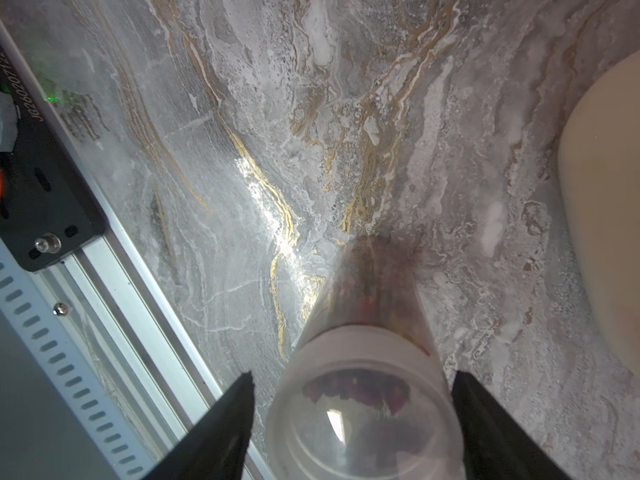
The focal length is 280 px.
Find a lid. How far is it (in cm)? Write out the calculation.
Location: (363, 424)
Opposite edges: (271, 406), (452, 406)
Span in pixels = 452 - 271 = 181 px
True span ≈ 4.8 cm
Distance from the camera = focal length × true span / span in pixels = 280 × 4.8 / 181 = 7.4 cm
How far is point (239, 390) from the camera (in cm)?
8.6
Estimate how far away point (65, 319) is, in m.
0.22
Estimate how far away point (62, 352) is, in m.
0.23
